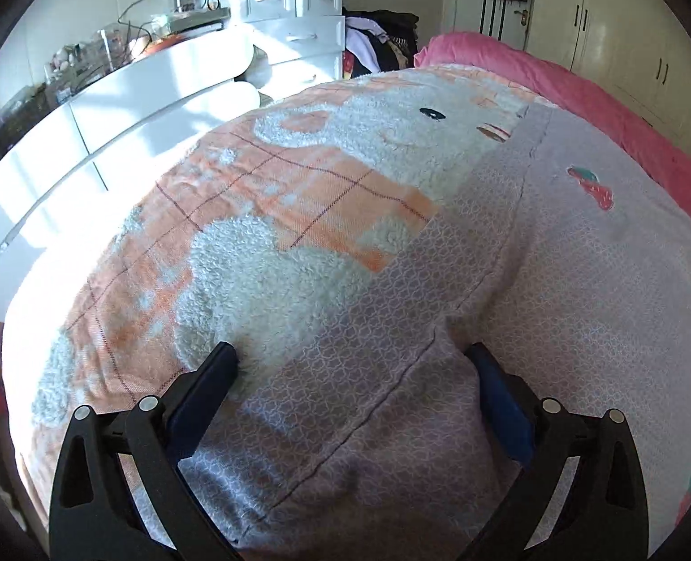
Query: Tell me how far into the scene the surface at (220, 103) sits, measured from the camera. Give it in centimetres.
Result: 70.7cm
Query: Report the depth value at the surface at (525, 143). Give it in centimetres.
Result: 19.9cm
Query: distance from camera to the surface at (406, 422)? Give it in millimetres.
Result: 76mm
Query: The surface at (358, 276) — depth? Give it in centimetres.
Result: 11.4cm
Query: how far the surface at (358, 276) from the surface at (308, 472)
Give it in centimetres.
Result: 7.7cm
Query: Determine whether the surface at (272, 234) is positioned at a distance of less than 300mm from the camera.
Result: yes
